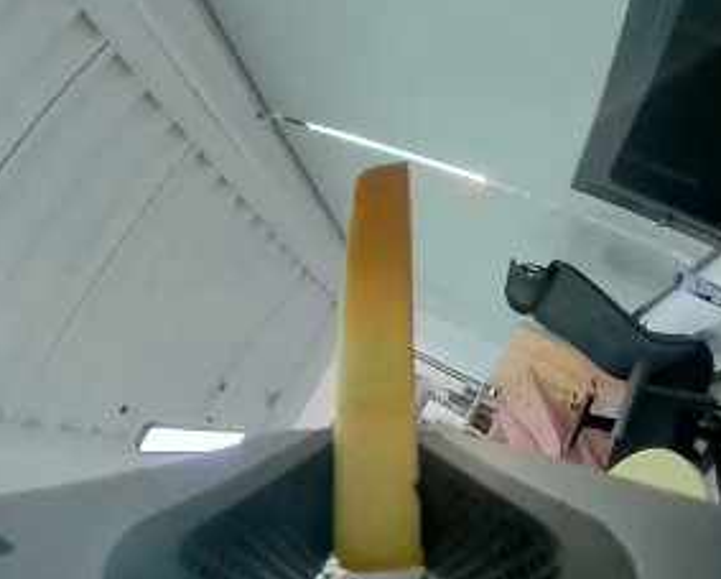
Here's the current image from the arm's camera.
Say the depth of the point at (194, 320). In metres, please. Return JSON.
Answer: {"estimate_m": 2.622}
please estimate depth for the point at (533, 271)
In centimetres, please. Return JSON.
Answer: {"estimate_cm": 139.9}
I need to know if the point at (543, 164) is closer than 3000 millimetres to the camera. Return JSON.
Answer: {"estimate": true}
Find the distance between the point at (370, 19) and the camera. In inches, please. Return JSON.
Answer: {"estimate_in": 39.8}
